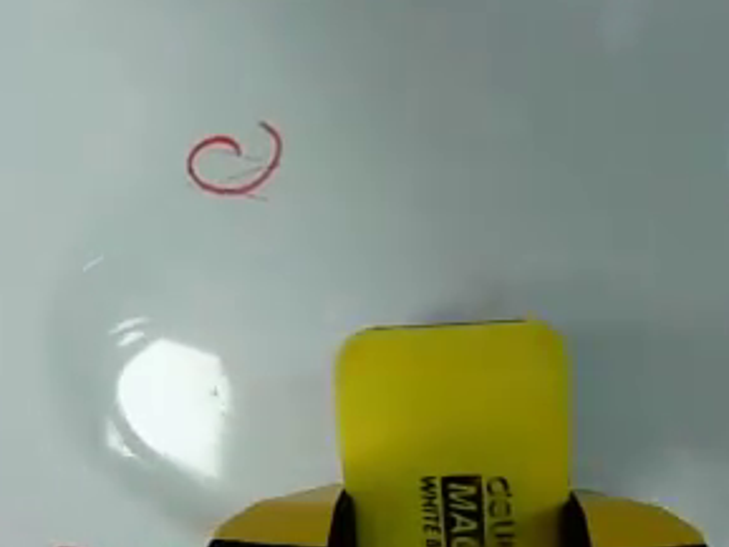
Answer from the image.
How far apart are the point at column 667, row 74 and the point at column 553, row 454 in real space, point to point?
13.3 cm.
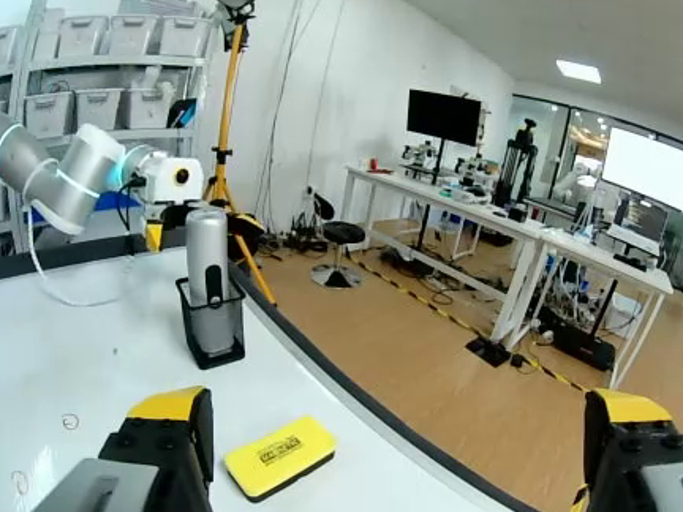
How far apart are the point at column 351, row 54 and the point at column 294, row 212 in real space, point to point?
158.4 cm.
